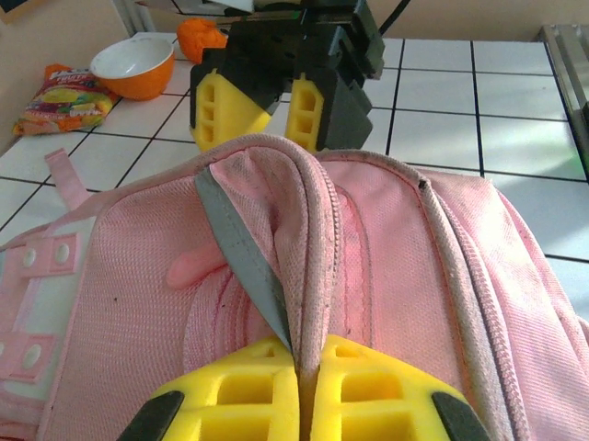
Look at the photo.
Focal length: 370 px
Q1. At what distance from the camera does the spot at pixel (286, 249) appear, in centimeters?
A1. 9.2 centimetres

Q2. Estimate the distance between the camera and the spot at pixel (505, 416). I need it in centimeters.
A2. 7.9 centimetres

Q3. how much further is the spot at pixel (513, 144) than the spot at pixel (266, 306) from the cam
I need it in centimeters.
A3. 31.8 centimetres

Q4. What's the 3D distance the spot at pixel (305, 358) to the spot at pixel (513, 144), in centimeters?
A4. 42.7 centimetres

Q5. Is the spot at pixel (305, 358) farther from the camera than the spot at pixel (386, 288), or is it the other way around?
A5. the spot at pixel (386, 288)

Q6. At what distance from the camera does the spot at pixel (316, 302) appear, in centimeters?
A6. 7.8 centimetres

